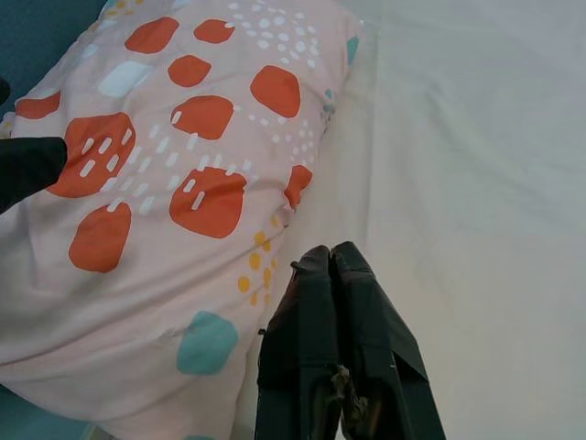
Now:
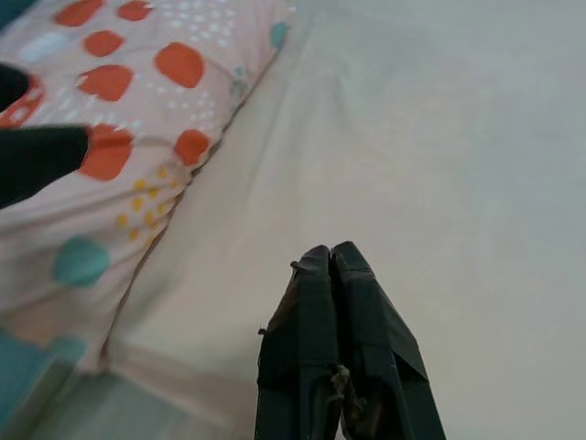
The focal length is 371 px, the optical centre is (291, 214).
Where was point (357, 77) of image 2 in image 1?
[450, 93]
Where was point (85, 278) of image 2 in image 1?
[213, 362]
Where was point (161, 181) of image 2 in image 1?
[274, 230]
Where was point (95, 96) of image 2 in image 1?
[196, 135]
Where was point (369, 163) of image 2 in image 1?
[497, 192]
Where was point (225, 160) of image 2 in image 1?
[323, 196]
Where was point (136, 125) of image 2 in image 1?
[247, 166]
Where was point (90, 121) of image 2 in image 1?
[195, 166]
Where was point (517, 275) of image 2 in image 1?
out of view
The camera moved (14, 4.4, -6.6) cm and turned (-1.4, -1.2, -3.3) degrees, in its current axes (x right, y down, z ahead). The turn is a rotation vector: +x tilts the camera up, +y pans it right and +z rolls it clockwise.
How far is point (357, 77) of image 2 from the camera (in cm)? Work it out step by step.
In image 1: (450, 93)
Lens distortion: small
With the camera's turn undone = (450, 93) rotated by (1.4, 1.2, 3.3) degrees = (468, 91)
Parallax in x = 468 - 357 = 111 px
Pixels from centre = 468 - 291 = 177 px
Depth = (focal length · move right - pixels from centre · move ahead) / parallax = (371 · 14 - 177 · (-6.6)) / 111 = (5194 - (-1168.2)) / 111 = 6362.2 / 111 = 57.3 cm
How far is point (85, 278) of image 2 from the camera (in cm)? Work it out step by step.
In image 1: (213, 362)
Lens distortion: small
With the camera's turn undone = (213, 362) rotated by (1.4, 1.2, 3.3) degrees = (214, 347)
Parallax in x = 214 - 85 = 129 px
Pixels from centre = 214 - 291 = -77 px
Depth = (focal length · move right - pixels from centre · move ahead) / parallax = (371 · 14 - (-77) · (-6.6)) / 129 = (5194 - 508.2) / 129 = 4685.8 / 129 = 36.3 cm
